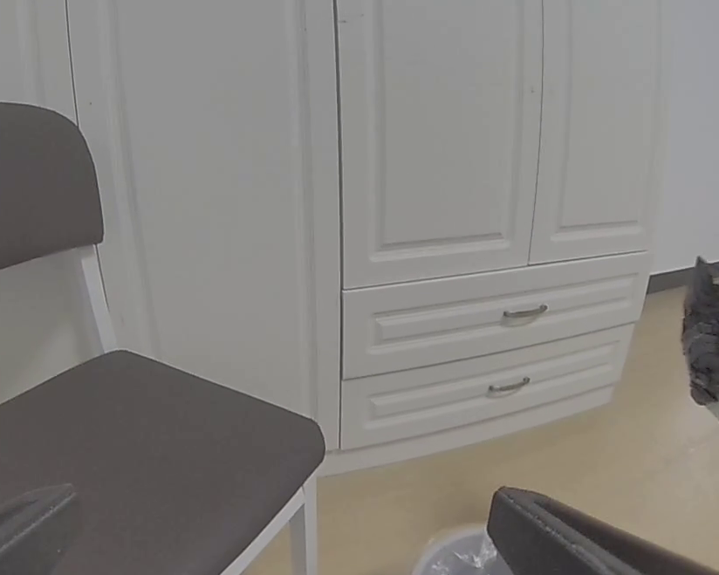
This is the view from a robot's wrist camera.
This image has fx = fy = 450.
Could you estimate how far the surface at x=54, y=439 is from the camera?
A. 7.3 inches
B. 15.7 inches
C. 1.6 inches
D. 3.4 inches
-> B. 15.7 inches
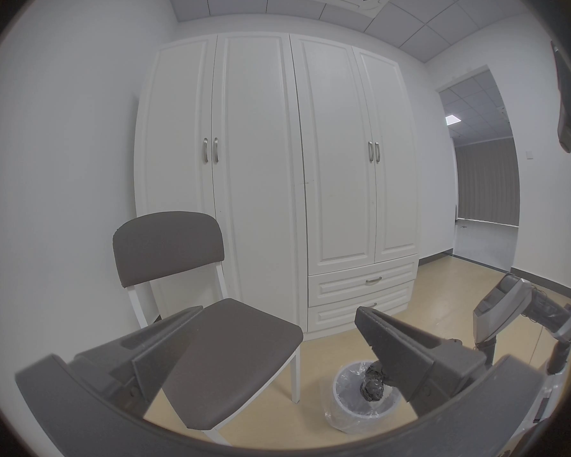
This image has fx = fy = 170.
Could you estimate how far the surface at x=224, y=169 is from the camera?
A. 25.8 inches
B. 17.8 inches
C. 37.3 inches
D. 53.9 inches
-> A. 25.8 inches
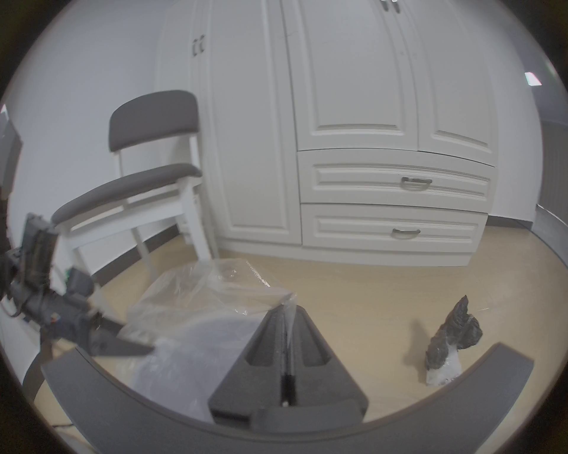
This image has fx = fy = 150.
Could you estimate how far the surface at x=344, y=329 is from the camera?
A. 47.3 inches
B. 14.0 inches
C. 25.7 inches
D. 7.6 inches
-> B. 14.0 inches
